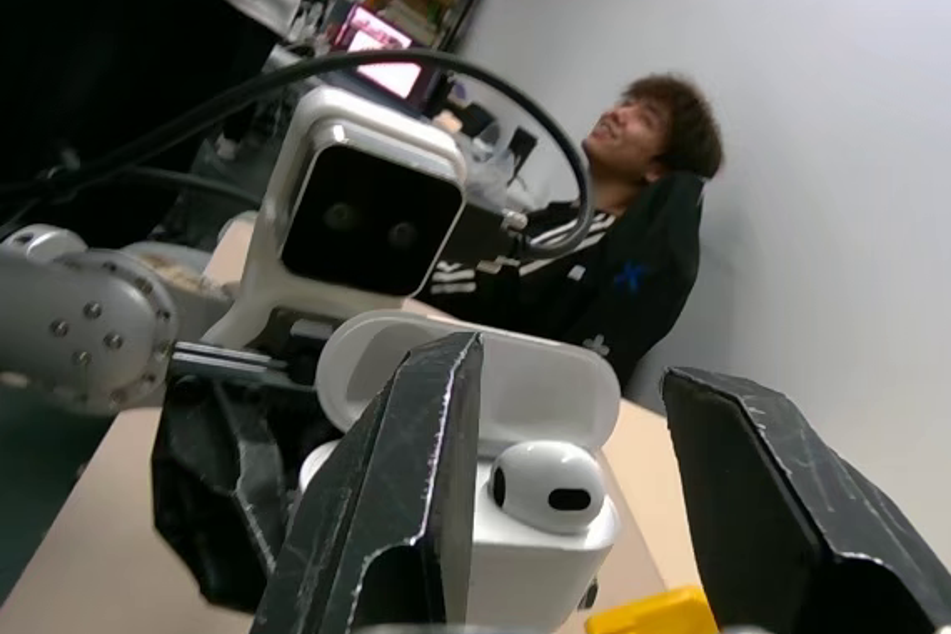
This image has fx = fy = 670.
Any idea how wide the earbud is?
1.8 centimeters.

